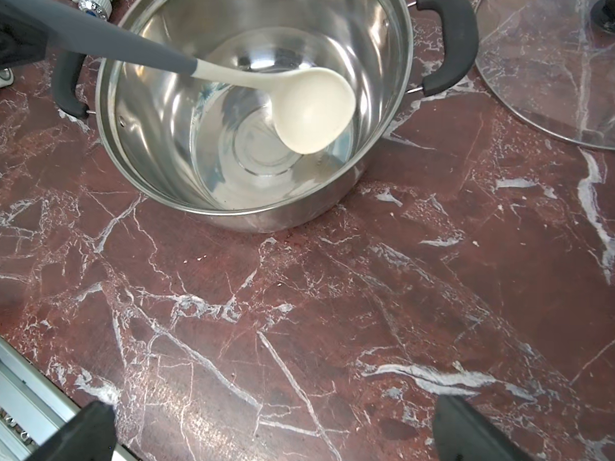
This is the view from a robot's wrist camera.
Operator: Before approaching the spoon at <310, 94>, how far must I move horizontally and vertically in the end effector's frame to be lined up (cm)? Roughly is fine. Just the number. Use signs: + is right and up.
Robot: 3, 4
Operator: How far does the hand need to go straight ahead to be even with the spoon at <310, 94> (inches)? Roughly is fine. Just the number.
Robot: 10
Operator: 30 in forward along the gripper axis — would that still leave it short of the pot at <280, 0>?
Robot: no
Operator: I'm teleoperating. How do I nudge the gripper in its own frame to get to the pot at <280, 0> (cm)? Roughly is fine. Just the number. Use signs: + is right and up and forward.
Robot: 1, 12, 34
